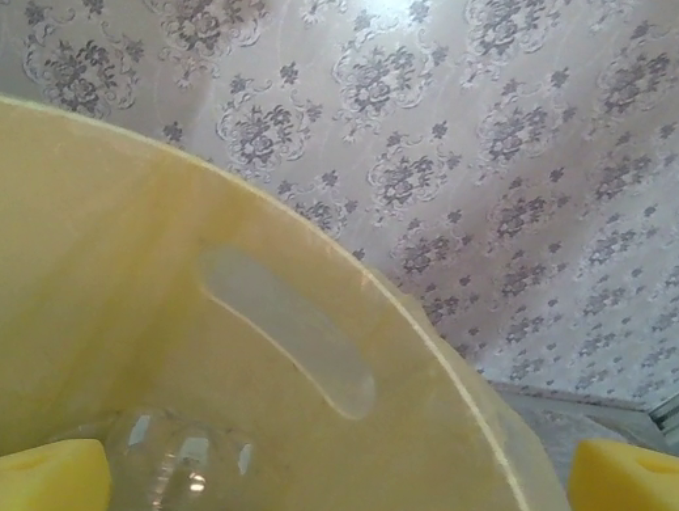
**Question:** Checking: how far is pixel (x=619, y=92) from my camera right now? Reply in plain English.
**Answer:** Somewhere near 375 mm.

**Question:** How far into the scene is pixel (x=650, y=32), counting from the camera? Reply in plain English.
**Answer:** Around 346 mm.

**Question:** Which is nearer to the camera, would you say: pixel (x=191, y=59) or pixel (x=382, y=431)? Reply in plain English.
**Answer:** Pixel (x=382, y=431) is nearer.

**Question:** Calculate the distance from pixel (x=650, y=32) to pixel (x=461, y=237). Reply in plain English.
**Answer:** They're about 198 mm apart.

**Question:** Can you tell how far pixel (x=461, y=237) is from the camera? Reply in plain English.
**Answer:** It's about 454 mm away.

**Question:** Quick one: depth of pixel (x=93, y=296)? Reply in plain English.
**Answer:** About 202 mm from the camera.

